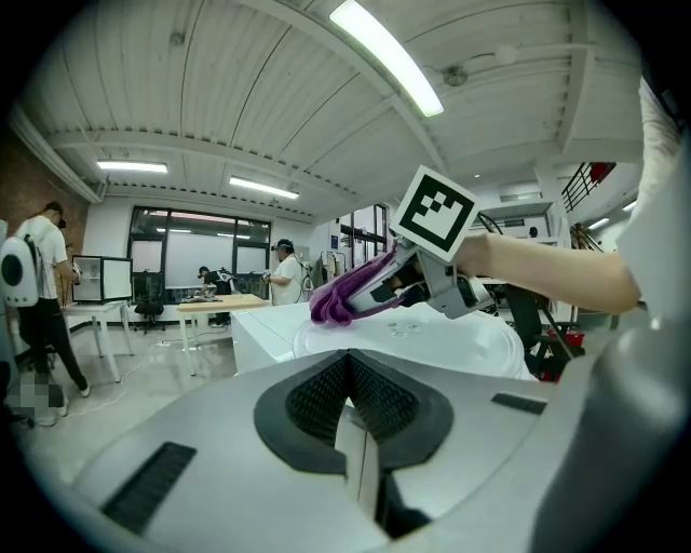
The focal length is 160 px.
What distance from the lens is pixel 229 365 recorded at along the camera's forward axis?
1.676 metres

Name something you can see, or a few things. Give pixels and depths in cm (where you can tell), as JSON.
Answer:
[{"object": "cloth", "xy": [339, 298], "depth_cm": 22.2}, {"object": "plate", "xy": [443, 339]}]

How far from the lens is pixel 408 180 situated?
272.2 cm

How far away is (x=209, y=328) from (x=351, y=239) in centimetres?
468.6

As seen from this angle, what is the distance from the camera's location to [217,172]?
223.7cm

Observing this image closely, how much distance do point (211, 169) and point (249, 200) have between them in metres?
1.444

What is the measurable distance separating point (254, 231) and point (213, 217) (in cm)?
112.8

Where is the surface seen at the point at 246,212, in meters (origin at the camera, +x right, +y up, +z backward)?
(-2.562, 1.531, -3.706)

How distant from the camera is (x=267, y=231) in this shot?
4.281 m

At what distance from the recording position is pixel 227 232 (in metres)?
3.585

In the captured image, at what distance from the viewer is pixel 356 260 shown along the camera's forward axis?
558.6 cm

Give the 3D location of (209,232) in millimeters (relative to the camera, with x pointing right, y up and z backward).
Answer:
(-3344, 951, -3279)

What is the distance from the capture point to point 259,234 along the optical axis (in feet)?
13.611

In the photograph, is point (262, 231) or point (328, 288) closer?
point (328, 288)

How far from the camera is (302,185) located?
3086mm

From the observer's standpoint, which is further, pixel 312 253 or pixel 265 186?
pixel 312 253

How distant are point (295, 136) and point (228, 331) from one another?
3612 mm

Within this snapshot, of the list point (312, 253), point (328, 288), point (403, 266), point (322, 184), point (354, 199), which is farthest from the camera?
point (312, 253)
